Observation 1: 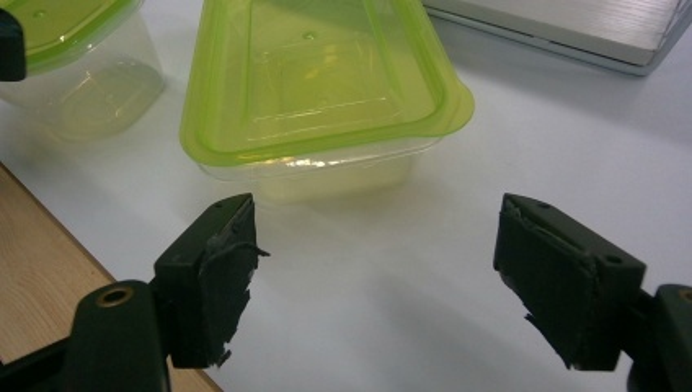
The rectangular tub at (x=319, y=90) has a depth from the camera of 8 inches.
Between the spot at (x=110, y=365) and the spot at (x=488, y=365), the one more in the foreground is the spot at (x=110, y=365).
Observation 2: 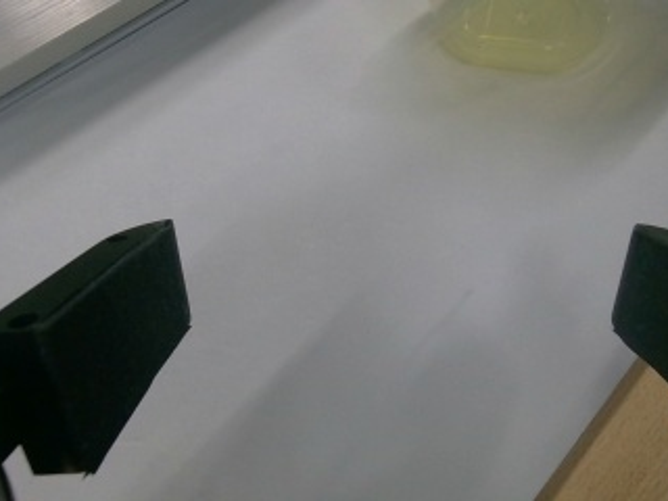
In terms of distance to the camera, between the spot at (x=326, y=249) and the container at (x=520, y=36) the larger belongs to the container at (x=520, y=36).
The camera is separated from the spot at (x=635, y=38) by 7 inches.
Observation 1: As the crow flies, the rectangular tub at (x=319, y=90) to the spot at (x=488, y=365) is 6 inches.
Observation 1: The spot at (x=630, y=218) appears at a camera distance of 6 inches.
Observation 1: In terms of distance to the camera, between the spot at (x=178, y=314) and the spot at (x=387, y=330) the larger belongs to the spot at (x=387, y=330).
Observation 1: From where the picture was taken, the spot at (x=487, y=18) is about 9 inches away.
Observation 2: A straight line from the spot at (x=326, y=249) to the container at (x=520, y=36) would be 5 inches long.
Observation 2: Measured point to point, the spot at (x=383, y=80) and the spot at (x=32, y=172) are 6 inches apart.
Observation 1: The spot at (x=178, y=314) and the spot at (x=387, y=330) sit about 4 inches from each other.
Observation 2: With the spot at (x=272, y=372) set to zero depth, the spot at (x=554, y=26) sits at 2 inches.
